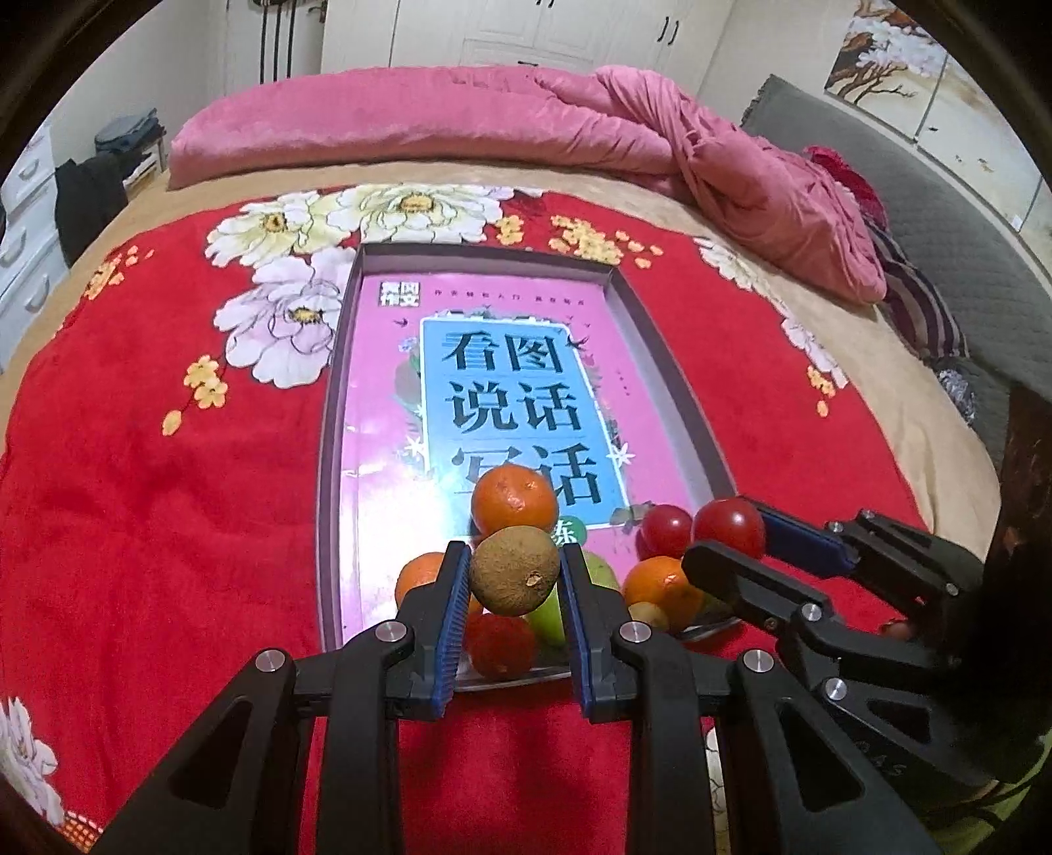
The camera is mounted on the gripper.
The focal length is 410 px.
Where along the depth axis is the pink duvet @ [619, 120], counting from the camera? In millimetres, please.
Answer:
570
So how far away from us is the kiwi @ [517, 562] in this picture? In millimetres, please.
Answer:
107
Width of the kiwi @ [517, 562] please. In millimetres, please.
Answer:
25
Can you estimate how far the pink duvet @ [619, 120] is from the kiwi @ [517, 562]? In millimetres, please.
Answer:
834
